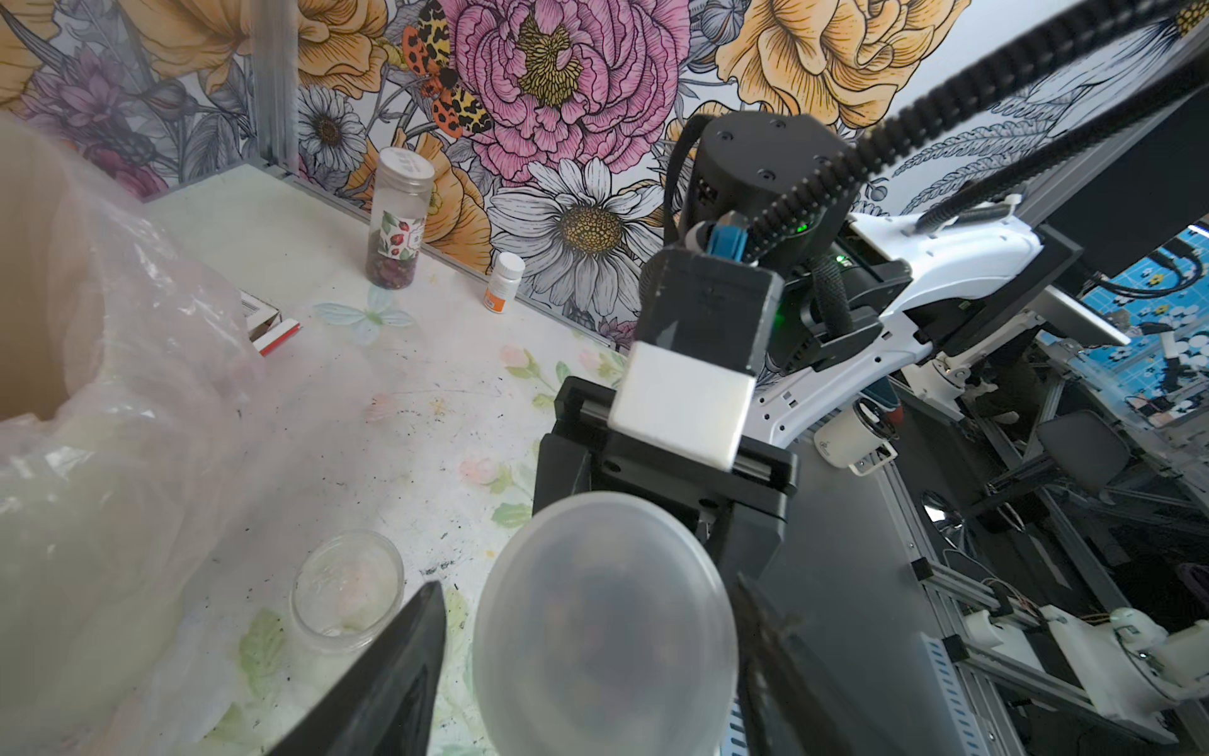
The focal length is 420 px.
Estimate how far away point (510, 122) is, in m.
0.635
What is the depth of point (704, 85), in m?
0.566
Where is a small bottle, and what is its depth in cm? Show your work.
Position in the image: (505, 283)
Endpoints: (493, 312), (513, 254)
Apparent size = sqrt((513 - 493)**2 + (312 - 254)**2) = 61 px
True size ~ 9.1 cm
Distance = focal length * true size / apparent size = 420 * 9.1 / 61 = 62.7 cm
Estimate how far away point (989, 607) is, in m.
0.721
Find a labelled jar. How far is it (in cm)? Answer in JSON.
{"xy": [398, 229], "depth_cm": 54.5}
